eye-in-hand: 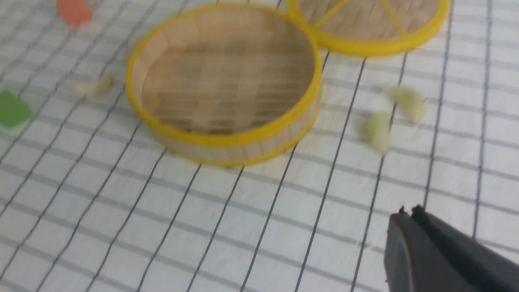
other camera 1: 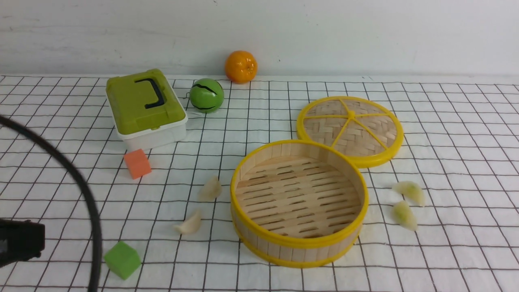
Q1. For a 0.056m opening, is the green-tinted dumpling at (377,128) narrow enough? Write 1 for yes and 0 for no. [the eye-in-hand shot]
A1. 1

